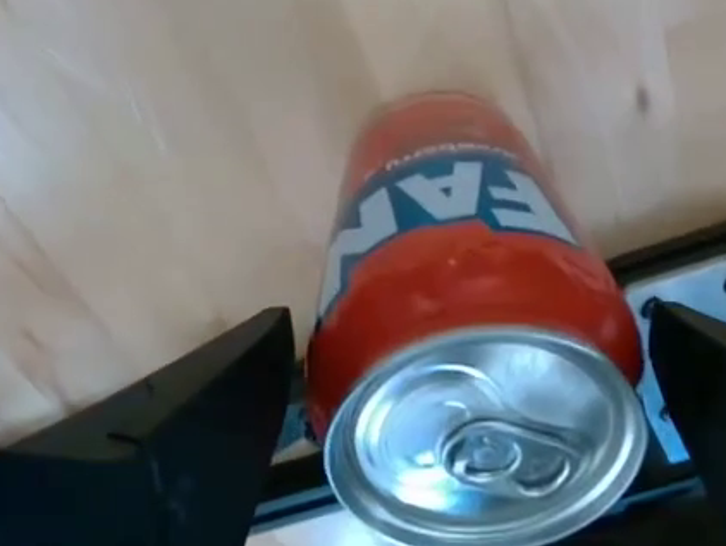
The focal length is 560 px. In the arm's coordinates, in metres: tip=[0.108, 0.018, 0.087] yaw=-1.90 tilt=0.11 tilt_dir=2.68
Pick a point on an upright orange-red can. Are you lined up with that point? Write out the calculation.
Upright orange-red can: pixel (463, 324)
Spot straight below the gripper: (470, 337)
Offset right in the picture ≈ -0.004 m
Offset up in the picture ≈ 0.020 m
Picture right, in the arm's axes = (cos(yaw), sin(yaw)) = (cos(-1.90), sin(-1.90)) = (-0.323, -0.946)
Picture up, in the arm's axes = (-sin(yaw), cos(yaw)) = (0.946, -0.323)
Move = offset right × picture right + offset up × picture up = -0.004 × (-0.323, -0.946) + 0.020 × (0.946, -0.323) = (0.020, -0.003) m
Goal = tip + move = (0.108, 0.018) + (0.020, -0.003) = (0.128, 0.015) m
Length of the move = √(0.020² + (-0.003)²) = 0.02022 m
Lined up (within 0.02 m)? 0.02022 ≥ 0.02, so no
